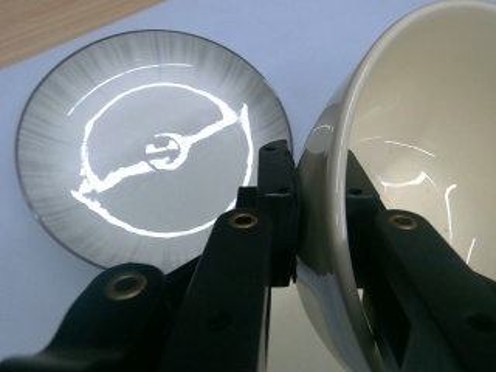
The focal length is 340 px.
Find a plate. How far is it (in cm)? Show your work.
Location: (148, 140)
Endpoints: (59, 241), (219, 46)
Size in the image = √((219 - 59)² + (241 - 46)²) = 252 px
Actual size ≈ 17.6 cm
Depth = focal length · actual size / size in the image = 340 · 17.6 / 252 = 23.7 cm
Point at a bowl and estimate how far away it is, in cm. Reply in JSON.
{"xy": [447, 155], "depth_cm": 17.2}
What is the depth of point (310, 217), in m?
0.088
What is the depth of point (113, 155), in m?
0.247
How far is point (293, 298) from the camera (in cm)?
25.3
